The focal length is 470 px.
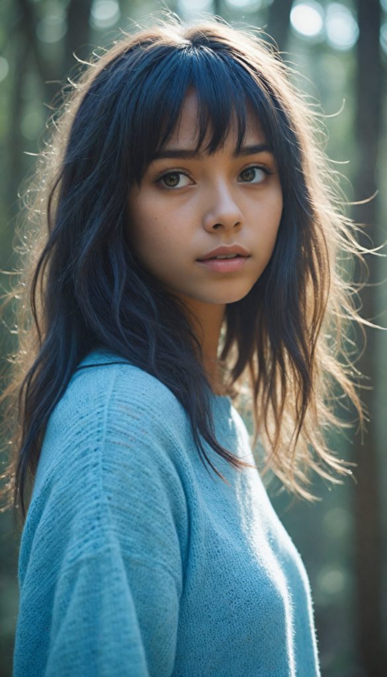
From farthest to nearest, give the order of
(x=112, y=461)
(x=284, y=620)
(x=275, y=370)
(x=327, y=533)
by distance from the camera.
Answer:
(x=327, y=533), (x=275, y=370), (x=284, y=620), (x=112, y=461)

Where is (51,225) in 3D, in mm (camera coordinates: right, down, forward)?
(-407, -325, 1356)

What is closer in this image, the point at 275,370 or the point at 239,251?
the point at 239,251

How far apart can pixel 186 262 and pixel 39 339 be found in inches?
19.6

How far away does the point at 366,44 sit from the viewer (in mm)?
3180

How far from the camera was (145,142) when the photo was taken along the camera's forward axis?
1110 mm

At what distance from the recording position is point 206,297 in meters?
1.23

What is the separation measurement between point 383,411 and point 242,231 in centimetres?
478

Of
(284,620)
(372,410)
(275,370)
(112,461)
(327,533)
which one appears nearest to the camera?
(112,461)

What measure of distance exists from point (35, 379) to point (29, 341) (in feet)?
1.26

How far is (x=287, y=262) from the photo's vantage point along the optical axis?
143 cm

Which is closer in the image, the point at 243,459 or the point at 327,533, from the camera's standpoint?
the point at 243,459

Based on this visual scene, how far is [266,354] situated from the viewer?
1.78m

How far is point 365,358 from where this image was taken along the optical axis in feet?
10.7

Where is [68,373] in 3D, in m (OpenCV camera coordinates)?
(-0.28, 0.08, 1.07)

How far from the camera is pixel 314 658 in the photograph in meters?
1.47

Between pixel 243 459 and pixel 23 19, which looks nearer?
pixel 243 459

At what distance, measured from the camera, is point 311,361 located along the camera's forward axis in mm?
1498

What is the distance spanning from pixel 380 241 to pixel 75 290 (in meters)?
2.61

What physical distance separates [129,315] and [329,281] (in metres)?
0.71

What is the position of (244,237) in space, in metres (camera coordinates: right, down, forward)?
(0.13, -0.25, 1.19)

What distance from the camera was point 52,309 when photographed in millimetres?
1249

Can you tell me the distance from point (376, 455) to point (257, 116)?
9.15ft
